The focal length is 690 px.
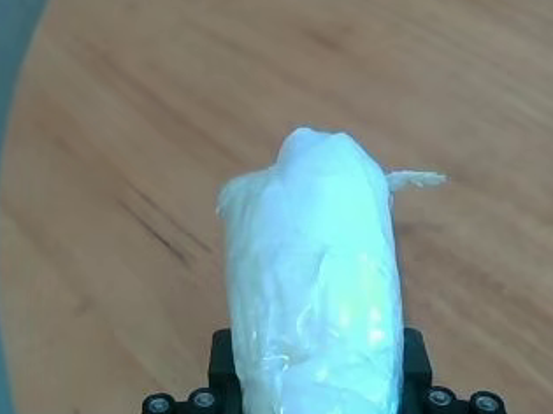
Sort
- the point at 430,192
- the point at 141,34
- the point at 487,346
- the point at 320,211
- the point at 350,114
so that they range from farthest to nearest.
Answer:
the point at 141,34 > the point at 350,114 > the point at 430,192 > the point at 487,346 > the point at 320,211

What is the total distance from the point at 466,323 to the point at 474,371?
1.5 cm

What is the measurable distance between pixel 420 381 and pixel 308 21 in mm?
177

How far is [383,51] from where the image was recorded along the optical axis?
0.885 ft

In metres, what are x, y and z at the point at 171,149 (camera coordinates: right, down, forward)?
(-0.042, -0.023, 0.275)

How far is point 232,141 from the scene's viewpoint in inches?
10.59

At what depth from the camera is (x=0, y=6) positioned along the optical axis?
0.425 m

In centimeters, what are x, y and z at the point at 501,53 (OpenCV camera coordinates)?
(8.5, -5.8, 25.6)

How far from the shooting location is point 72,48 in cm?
31.4

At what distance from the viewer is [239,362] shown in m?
0.156

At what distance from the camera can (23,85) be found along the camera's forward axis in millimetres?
312

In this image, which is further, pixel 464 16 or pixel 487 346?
pixel 464 16

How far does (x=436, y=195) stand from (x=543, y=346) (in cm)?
6.0

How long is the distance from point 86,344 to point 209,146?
0.283 feet

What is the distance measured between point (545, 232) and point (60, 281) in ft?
0.566

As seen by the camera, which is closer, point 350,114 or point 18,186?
point 350,114

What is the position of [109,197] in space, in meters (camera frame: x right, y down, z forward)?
(-0.066, -0.004, 0.271)

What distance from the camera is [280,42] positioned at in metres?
0.285

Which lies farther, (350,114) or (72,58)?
(72,58)

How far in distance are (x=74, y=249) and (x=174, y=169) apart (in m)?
0.049

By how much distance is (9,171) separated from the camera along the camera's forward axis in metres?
0.290

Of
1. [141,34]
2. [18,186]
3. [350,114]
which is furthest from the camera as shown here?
[141,34]

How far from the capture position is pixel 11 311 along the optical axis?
260 millimetres
